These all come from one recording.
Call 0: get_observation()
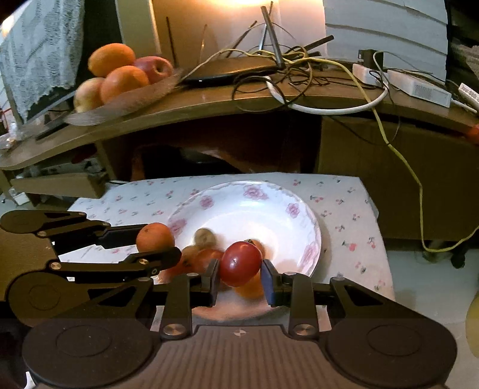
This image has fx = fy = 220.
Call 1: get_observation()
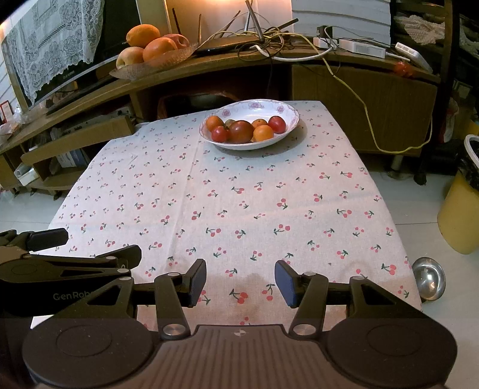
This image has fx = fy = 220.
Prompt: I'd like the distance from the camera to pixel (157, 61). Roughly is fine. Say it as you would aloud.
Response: three hundred ninety-three millimetres

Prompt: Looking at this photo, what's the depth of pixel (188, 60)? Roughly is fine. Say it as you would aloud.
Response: four hundred seventy-three millimetres

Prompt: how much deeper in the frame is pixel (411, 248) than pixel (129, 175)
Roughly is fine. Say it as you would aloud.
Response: ninety-two millimetres

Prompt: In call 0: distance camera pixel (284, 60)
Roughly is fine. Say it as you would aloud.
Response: three hundred sixty millimetres

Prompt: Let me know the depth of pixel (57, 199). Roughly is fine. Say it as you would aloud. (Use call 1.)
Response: eight hundred thirty millimetres

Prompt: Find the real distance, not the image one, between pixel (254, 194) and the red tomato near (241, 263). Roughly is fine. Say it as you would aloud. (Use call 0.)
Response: one hundred sixty-five millimetres

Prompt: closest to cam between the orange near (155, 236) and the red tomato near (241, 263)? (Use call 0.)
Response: the red tomato

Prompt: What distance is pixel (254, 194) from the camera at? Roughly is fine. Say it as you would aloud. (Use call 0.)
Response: two hundred eighty-nine millimetres

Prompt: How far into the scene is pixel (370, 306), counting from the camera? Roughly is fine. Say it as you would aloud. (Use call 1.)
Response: sixty-one millimetres

